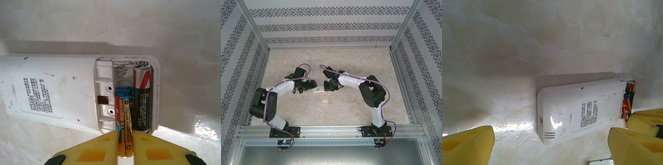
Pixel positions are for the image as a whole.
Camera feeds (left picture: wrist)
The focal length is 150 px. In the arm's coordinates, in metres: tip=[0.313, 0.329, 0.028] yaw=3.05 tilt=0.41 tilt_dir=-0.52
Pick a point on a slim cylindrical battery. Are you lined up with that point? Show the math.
Slim cylindrical battery: pixel (125, 121)
Going straight down, the gripper lands at: (126, 138)
Offset right in the picture ≈ 0.000 m
Offset up in the picture ≈ 0.011 m
Picture right, in the arm's axes = (cos(yaw), sin(yaw)) = (cos(3.05), sin(3.05)) = (-0.996, 0.091)
Picture up, in the arm's axes = (-sin(yaw), cos(yaw)) = (-0.091, -0.996)
Move = offset right · picture right + offset up · picture up = 0.000 · (-0.996, 0.091) + 0.011 · (-0.091, -0.996) = (-0.001, -0.011) m
Target = tip + move = (0.313, 0.329) + (-0.001, -0.011) = (0.312, 0.318) m
Distance to move = √((-0.001)² + (-0.011)²) = 0.011 m
Lined up (within 0.02 m)? 0.011 < 0.02, so yes
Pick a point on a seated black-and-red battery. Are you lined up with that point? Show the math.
Seated black-and-red battery: pixel (141, 98)
Going straight down, the gripper lands at: (126, 138)
Offset right in the picture ≈ 0.008 m
Offset up in the picture ≈ 0.026 m
Picture right, in the arm's axes = (cos(yaw), sin(yaw)) = (cos(3.05), sin(3.05)) = (-0.996, 0.091)
Picture up, in the arm's axes = (-sin(yaw), cos(yaw)) = (-0.091, -0.996)
Move = offset right · picture right + offset up · picture up = 0.008 · (-0.996, 0.091) + 0.026 · (-0.091, -0.996) = (-0.010, -0.025) m
Target = tip + move = (0.313, 0.329) + (-0.010, -0.025) = (0.303, 0.304) m
Distance to move = √((-0.010)² + (-0.025)²) = 0.027 m
Lined up (within 0.02 m)? 0.027 ≥ 0.02, so no
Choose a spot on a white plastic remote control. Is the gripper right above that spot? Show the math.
White plastic remote control: pixel (55, 88)
Going straight down, the gripper lands at: (126, 138)
Offset right in the picture ≈ -0.049 m
Offset up in the picture ≈ 0.028 m
Picture right, in the arm's axes = (cos(yaw), sin(yaw)) = (cos(3.05), sin(3.05)) = (-0.996, 0.091)
Picture up, in the arm's axes = (-sin(yaw), cos(yaw)) = (-0.091, -0.996)
Move = offset right · picture right + offset up · picture up = -0.049 · (-0.996, 0.091) + 0.028 · (-0.091, -0.996) = (0.046, -0.032) m
Target = tip + move = (0.313, 0.329) + (0.046, -0.032) = (0.359, 0.297) m
Distance to move = √(0.046² + (-0.032)²) = 0.056 m
Lined up (within 0.02 m)? 0.056 ≥ 0.02, so no
